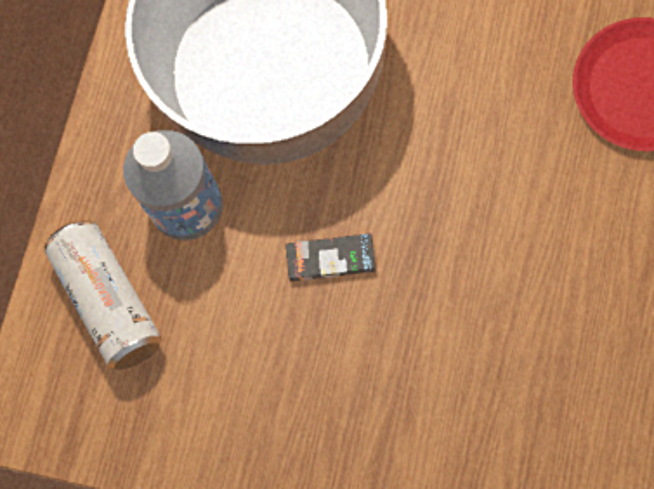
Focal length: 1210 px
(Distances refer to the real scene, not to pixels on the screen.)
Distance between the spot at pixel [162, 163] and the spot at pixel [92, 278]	13.8cm
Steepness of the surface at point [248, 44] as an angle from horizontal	0°
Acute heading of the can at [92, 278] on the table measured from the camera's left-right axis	60°
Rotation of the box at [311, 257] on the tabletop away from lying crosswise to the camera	6°
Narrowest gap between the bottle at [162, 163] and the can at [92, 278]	4.4cm
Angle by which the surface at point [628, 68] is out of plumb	90°
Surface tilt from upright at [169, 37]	18°
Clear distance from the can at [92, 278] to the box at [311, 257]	12.6cm
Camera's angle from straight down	18°
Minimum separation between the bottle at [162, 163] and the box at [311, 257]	7.0cm
